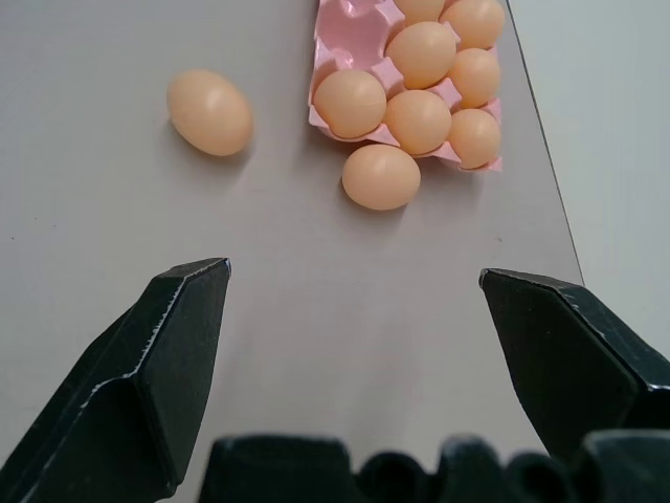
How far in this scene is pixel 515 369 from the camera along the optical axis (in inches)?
3.47

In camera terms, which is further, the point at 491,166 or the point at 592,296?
the point at 491,166

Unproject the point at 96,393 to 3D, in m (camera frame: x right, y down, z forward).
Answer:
(-0.031, 0.019, 0.055)

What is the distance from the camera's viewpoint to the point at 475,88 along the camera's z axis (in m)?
0.276

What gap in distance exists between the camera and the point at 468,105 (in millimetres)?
279

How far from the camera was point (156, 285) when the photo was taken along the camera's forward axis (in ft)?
0.236

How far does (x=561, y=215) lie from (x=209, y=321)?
1.056ft

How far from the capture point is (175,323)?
67 millimetres

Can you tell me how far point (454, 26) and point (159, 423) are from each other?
1.060 ft

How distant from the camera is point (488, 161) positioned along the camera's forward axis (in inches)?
10.55

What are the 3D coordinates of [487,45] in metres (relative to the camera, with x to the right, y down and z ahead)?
(0.116, -0.151, 0.302)

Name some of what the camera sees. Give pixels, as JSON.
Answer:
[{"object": "egg", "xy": [210, 111]}]

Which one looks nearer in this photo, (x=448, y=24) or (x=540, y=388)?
(x=540, y=388)

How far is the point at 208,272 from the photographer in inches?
3.41

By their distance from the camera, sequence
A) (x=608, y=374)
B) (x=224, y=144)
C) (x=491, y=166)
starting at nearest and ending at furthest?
(x=608, y=374) → (x=224, y=144) → (x=491, y=166)

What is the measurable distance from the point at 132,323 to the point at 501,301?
0.246 feet

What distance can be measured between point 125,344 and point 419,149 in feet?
0.728

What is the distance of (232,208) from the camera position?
222mm
